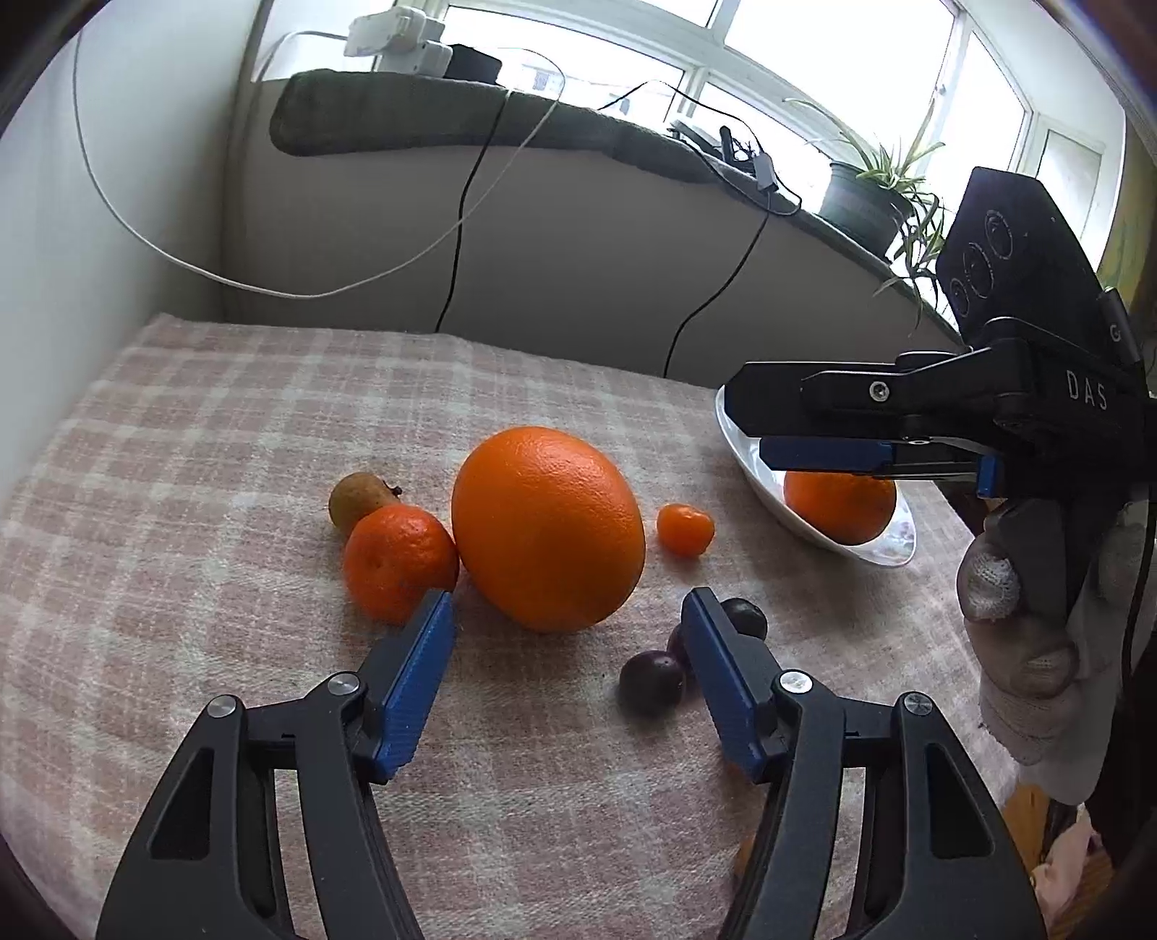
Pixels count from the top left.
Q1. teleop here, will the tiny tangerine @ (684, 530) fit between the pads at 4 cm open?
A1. yes

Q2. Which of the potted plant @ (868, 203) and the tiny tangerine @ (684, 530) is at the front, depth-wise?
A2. tiny tangerine

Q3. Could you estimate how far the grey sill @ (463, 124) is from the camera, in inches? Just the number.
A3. 10.9

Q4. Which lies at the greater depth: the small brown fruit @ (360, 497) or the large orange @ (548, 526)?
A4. small brown fruit

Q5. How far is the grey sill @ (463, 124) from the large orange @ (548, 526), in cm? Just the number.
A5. 35.8

